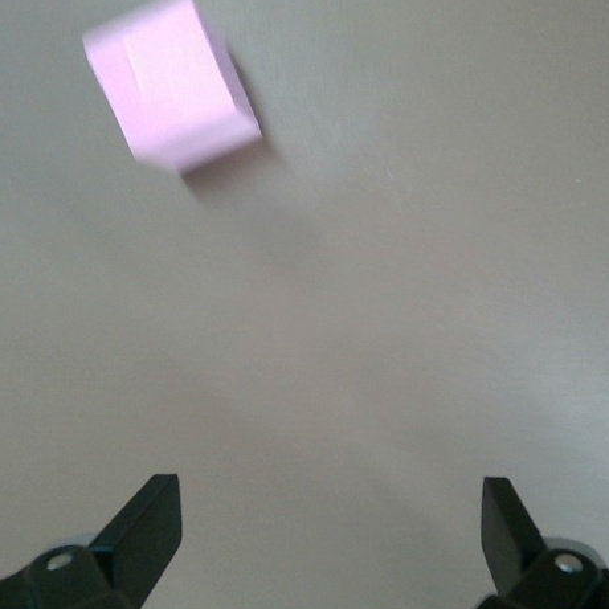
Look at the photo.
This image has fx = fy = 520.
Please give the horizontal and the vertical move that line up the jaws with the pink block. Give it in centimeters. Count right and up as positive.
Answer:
-9.3, +17.7
